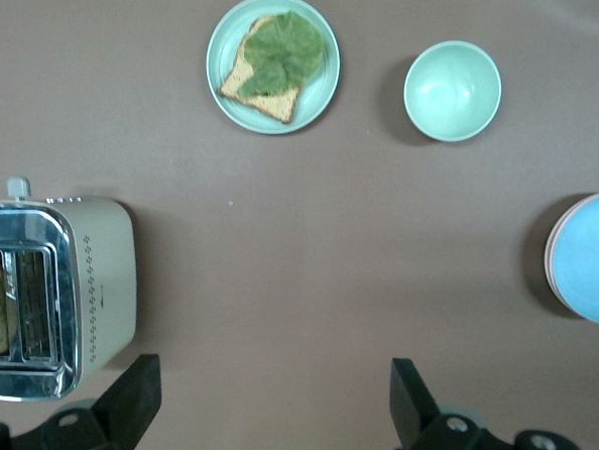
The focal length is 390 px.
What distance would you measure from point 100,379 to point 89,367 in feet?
0.61

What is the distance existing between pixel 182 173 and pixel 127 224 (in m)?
0.12

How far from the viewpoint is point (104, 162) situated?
63.0cm

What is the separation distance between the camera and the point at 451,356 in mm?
631

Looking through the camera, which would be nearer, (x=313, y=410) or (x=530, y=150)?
(x=530, y=150)

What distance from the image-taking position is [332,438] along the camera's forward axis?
2.144 ft

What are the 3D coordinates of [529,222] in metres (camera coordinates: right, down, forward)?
(0.361, -0.004, 0.607)

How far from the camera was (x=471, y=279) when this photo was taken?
619 mm

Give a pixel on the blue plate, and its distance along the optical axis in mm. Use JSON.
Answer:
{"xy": [592, 258], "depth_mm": 588}

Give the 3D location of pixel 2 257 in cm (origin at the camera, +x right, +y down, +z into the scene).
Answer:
(-36.0, 4.0, 46.9)

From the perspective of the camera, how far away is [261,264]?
24.90 inches

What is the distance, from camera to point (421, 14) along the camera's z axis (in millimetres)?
588

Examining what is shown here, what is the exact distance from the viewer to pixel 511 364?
62.7 cm

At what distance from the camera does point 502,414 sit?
0.64 m

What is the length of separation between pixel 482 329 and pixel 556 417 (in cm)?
19.4

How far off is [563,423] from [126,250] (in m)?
0.76
